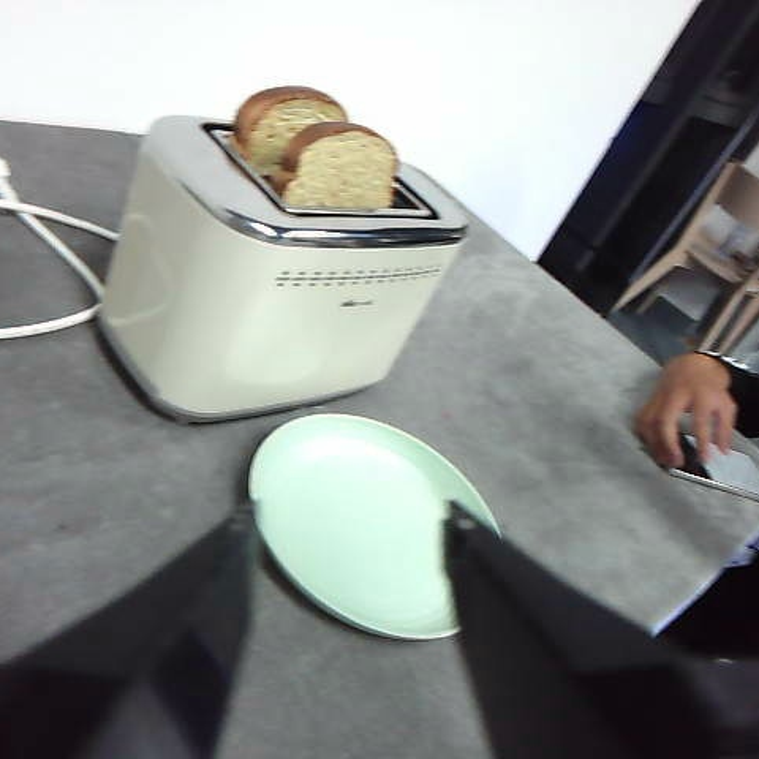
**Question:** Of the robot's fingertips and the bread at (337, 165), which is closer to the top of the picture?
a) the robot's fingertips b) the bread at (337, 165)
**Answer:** b) the bread at (337, 165)

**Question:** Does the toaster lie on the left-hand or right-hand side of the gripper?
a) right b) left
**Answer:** b) left

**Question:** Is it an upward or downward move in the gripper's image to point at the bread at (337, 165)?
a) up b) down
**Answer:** a) up

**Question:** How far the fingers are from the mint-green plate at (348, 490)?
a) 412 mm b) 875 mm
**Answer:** a) 412 mm

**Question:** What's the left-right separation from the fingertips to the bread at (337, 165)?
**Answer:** Left: 10 mm.

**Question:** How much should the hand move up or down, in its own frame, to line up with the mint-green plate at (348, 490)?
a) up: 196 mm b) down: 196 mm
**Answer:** b) down: 196 mm

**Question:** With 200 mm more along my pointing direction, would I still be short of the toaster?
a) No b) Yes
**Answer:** b) Yes

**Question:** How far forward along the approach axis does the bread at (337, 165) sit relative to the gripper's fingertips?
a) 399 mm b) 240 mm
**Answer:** a) 399 mm

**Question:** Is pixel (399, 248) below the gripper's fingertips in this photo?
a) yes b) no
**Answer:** b) no

